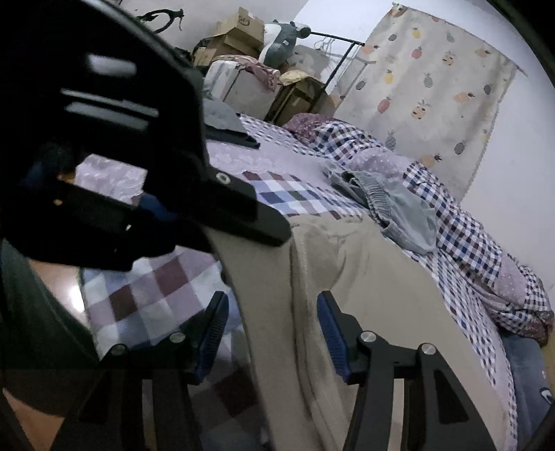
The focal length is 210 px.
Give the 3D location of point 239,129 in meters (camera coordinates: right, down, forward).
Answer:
(-0.064, -0.200, 0.354)

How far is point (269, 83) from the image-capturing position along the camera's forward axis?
42.57 inches

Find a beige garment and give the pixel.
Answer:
[384,289]

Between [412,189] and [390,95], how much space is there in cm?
90.0

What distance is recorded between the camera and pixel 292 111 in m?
1.30

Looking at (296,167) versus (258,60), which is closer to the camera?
(296,167)

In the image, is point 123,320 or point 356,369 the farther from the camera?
point 123,320

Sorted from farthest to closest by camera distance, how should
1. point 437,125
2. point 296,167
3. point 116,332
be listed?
point 437,125 → point 296,167 → point 116,332

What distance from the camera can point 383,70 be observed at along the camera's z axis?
105.8 centimetres

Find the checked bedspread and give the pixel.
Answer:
(145,295)

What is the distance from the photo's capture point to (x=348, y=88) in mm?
1267

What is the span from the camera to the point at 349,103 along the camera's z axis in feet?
4.19

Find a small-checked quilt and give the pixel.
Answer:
[468,236]

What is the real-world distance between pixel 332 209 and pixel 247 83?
3.742 ft

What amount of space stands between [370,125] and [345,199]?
3.617 feet

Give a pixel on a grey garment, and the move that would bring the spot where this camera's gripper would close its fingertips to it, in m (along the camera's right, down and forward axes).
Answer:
(398, 207), offset (0.362, -0.126, 0.417)

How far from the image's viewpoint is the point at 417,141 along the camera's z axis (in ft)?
3.45

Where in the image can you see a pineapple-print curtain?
[433, 86]

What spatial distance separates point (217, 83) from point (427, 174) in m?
1.27

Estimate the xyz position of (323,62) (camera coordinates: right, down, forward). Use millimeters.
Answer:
(405, -1456, 1291)

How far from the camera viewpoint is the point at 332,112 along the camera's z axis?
54.65 inches

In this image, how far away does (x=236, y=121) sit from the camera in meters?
0.36
